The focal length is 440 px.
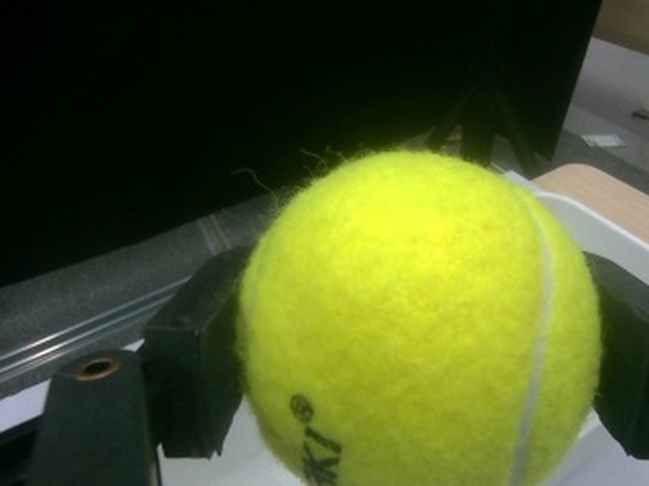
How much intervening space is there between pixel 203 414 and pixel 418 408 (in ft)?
0.112

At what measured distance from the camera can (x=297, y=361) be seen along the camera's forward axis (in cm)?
6.7

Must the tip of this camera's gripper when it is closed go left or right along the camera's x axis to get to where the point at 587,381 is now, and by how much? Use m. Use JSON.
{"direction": "right", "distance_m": 0.023}

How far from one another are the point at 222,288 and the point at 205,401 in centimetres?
2.0

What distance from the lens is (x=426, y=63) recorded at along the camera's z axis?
1220mm

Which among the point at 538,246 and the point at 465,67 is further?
the point at 465,67

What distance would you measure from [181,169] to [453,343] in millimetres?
1152

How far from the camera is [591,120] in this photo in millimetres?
1700

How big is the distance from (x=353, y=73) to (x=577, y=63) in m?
0.588

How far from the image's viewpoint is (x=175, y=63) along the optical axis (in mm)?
967

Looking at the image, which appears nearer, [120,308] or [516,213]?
[516,213]

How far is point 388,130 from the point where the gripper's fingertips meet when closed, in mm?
1282

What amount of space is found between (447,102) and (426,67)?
0.154 m

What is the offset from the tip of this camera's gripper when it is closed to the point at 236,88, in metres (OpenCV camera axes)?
(-0.223, -0.370, 0.945)

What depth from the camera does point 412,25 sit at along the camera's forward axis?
44.26 inches

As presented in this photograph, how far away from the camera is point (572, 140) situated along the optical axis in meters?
1.614

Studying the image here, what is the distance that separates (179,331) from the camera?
0.070 m

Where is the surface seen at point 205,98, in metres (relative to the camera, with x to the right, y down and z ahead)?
(-0.269, -0.333, 1.040)

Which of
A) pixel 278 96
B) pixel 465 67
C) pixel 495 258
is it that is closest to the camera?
pixel 495 258

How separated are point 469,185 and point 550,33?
129.6cm

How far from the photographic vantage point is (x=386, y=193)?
0.226 ft

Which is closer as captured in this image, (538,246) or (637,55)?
(538,246)

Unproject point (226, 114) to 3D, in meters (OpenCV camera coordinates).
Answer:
(-0.233, -0.310, 1.087)

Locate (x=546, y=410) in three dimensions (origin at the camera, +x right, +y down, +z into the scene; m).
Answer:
(0.034, 0.025, 0.063)

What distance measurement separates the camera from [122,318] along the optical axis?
120.2 centimetres

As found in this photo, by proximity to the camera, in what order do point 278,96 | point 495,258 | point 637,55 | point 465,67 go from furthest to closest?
point 637,55, point 465,67, point 278,96, point 495,258

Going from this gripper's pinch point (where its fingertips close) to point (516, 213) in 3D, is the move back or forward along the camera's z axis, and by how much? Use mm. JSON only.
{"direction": "back", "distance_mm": 43}
